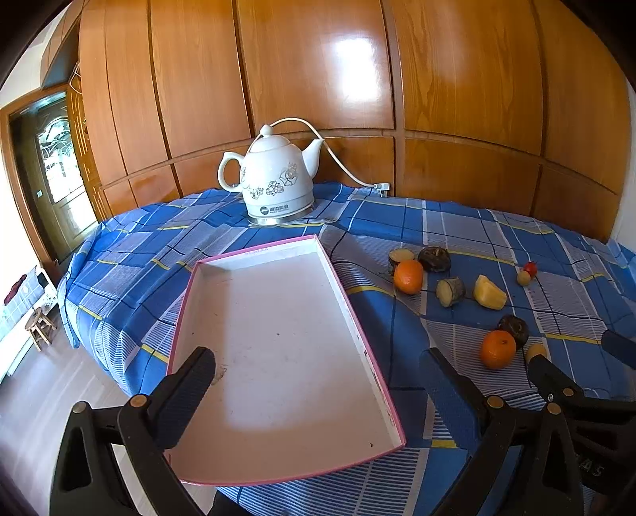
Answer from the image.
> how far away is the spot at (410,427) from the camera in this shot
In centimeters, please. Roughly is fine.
16 cm
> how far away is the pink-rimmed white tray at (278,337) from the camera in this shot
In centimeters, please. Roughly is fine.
25 cm
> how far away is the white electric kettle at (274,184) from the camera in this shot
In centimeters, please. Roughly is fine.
43 cm
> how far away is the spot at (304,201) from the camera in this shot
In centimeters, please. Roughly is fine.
48 cm
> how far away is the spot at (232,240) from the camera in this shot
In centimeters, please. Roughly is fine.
44 cm
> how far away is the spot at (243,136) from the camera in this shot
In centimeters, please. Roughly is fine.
59 cm
